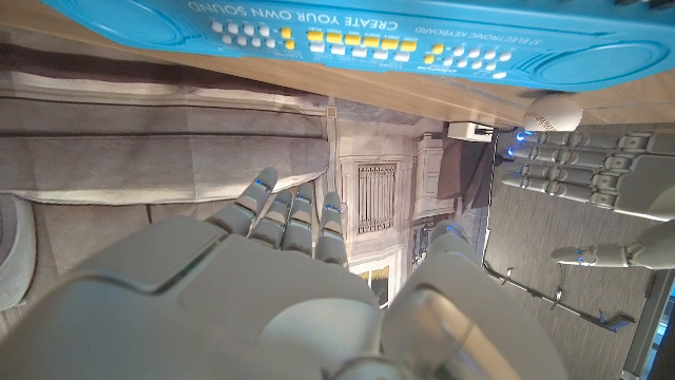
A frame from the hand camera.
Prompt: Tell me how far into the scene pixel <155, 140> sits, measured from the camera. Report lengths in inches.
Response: 17.2 inches or so.

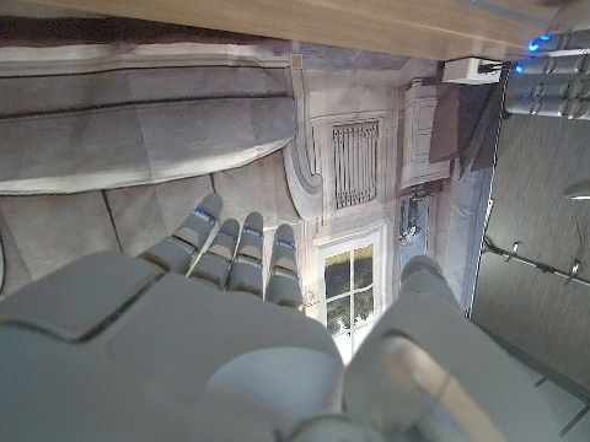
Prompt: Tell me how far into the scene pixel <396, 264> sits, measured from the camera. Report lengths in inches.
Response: 33.9 inches or so.

